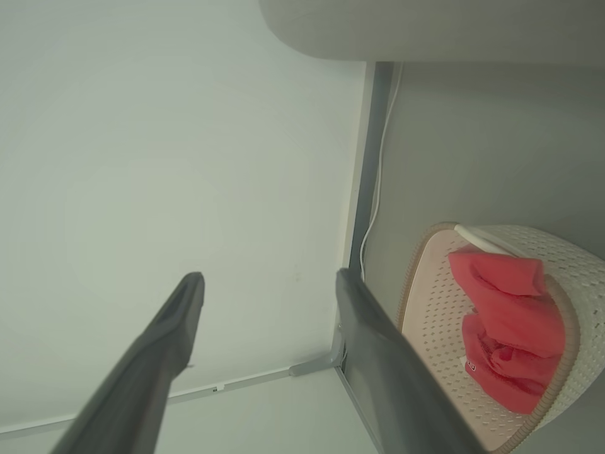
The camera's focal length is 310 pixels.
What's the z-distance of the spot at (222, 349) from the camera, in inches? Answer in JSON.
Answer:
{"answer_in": 36.8}
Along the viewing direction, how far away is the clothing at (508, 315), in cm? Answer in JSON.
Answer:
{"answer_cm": 36.0}
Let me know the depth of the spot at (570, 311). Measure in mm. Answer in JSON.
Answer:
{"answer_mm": 287}
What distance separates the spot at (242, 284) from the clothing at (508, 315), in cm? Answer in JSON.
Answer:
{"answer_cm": 64.4}
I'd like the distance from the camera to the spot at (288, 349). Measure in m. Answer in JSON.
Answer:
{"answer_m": 1.032}
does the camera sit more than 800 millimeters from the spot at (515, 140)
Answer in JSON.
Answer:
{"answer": false}
